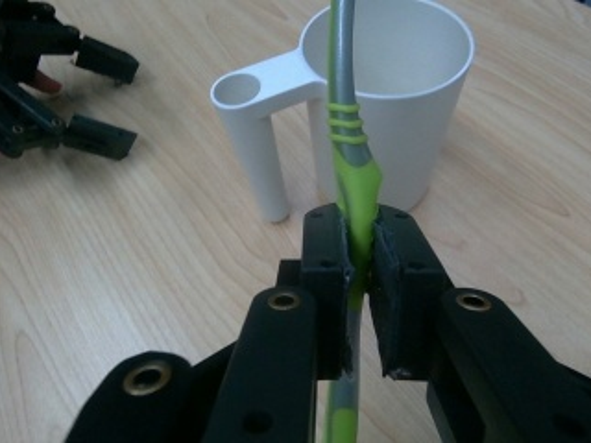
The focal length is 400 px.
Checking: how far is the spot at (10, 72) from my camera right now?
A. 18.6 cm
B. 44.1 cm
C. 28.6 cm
C
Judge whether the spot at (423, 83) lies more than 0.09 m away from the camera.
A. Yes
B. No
A
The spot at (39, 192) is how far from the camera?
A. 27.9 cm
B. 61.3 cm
A
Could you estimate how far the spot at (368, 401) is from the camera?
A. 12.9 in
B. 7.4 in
B
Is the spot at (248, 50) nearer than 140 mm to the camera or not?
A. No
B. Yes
A
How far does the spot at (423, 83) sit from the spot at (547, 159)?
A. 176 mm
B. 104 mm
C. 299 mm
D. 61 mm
B
